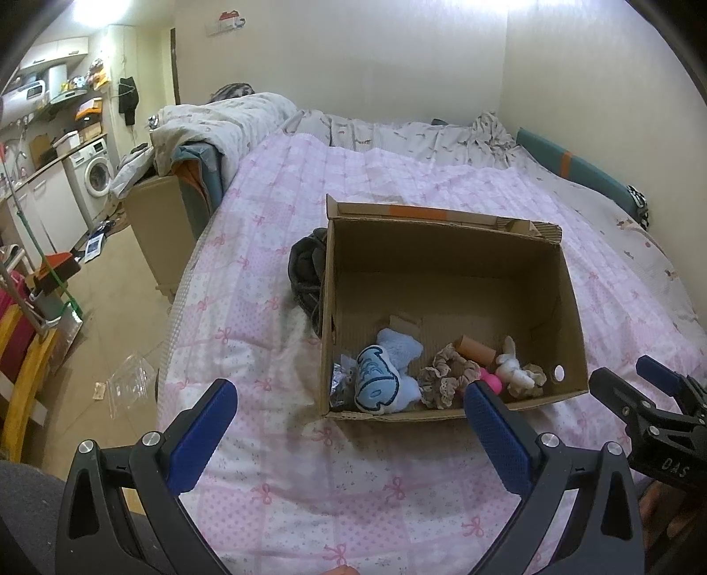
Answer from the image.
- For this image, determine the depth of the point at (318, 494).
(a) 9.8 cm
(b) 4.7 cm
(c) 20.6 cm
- (c) 20.6 cm
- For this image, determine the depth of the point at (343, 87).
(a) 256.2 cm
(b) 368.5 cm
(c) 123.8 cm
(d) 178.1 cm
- (c) 123.8 cm
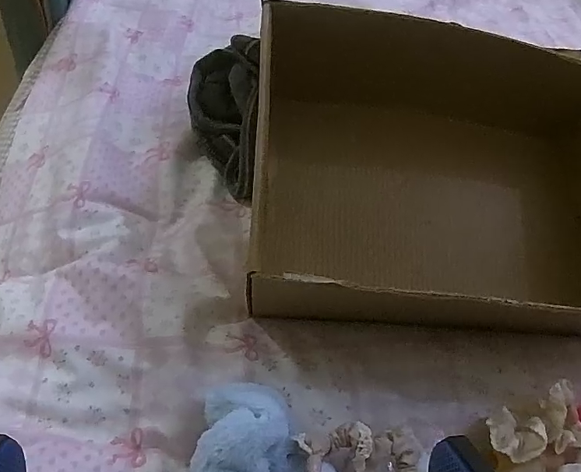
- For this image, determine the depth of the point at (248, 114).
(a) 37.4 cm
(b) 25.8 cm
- (a) 37.4 cm
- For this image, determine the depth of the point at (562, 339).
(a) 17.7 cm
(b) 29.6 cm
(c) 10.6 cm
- (b) 29.6 cm
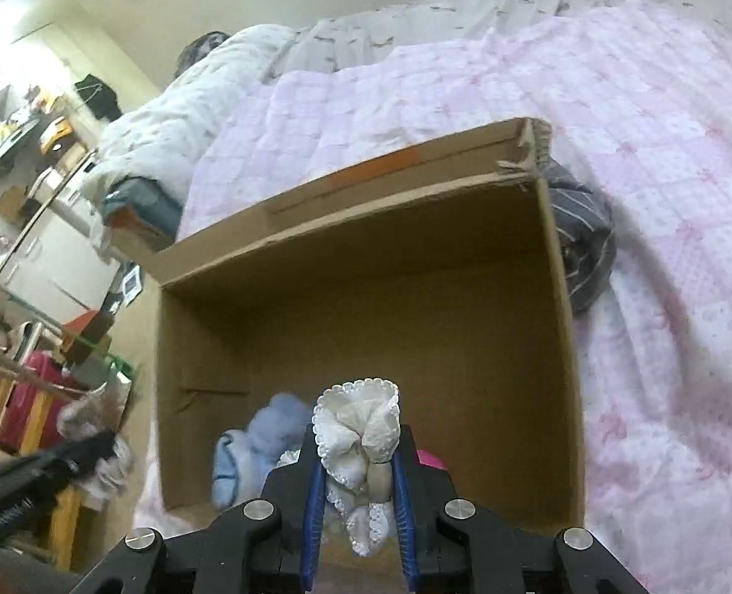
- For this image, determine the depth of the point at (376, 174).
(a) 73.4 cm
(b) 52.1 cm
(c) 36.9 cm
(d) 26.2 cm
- (c) 36.9 cm
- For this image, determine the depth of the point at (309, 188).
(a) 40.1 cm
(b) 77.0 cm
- (a) 40.1 cm
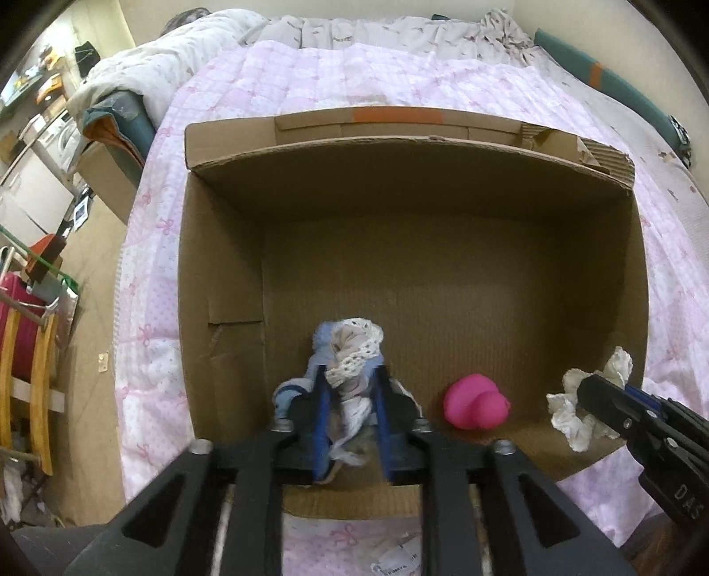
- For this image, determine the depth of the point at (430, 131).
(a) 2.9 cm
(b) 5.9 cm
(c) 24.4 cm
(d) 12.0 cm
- (c) 24.4 cm
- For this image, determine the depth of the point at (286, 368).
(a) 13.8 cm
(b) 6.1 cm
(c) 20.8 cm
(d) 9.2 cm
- (c) 20.8 cm
